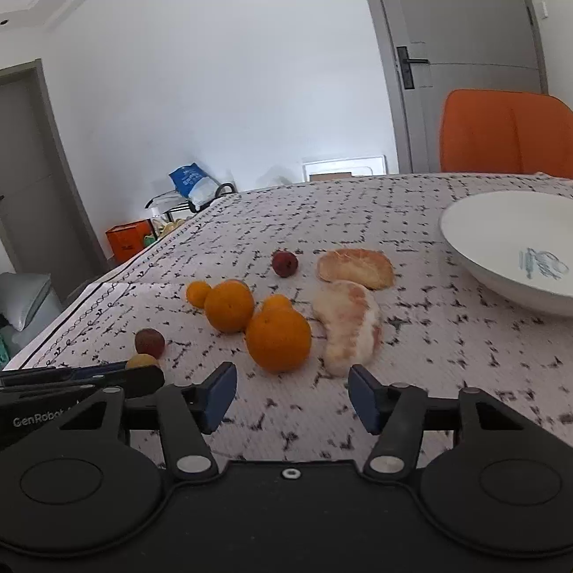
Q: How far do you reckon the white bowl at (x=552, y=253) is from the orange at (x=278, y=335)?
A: 26.4 cm
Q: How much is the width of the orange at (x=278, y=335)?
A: 4.1 cm
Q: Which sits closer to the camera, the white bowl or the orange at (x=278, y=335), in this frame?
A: the orange
